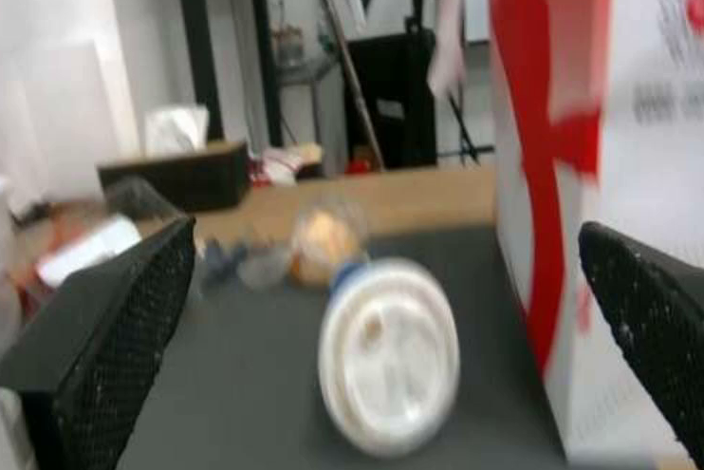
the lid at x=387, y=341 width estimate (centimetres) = 8.8
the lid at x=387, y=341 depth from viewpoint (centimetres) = 28.5
